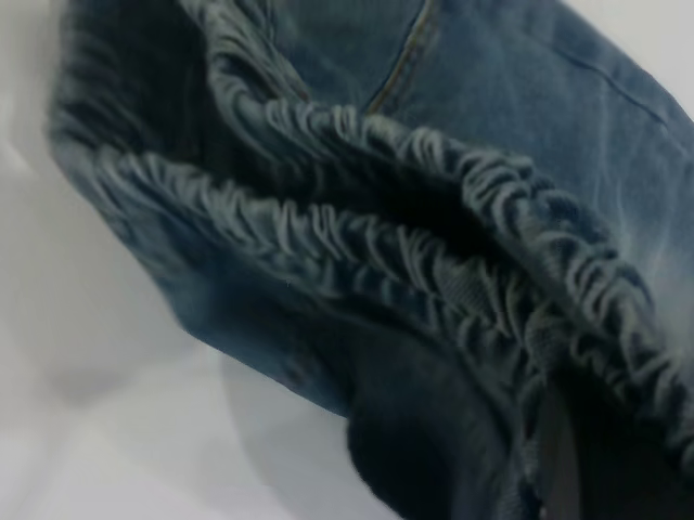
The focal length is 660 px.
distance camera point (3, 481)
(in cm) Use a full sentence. The estimated depth of point (3, 481) from the camera is 17.8 cm.
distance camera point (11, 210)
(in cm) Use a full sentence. The estimated depth of point (11, 210) from the camera is 17.5 cm.
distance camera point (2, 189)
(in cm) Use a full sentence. The estimated depth of point (2, 189) from the camera is 17.4 cm.
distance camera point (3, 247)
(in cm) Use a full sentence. The estimated depth of point (3, 247) from the camera is 17.4 cm.
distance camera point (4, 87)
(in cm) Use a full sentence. The estimated depth of point (4, 87) from the camera is 17.2 cm.
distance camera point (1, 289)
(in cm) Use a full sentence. The estimated depth of point (1, 289) from the camera is 17.4 cm.
